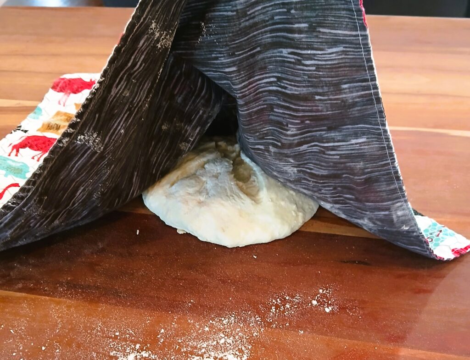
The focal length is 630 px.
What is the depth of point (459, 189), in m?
0.734
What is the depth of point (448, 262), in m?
0.663
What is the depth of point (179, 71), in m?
0.640
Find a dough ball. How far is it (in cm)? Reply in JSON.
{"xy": [227, 198], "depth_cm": 68.1}
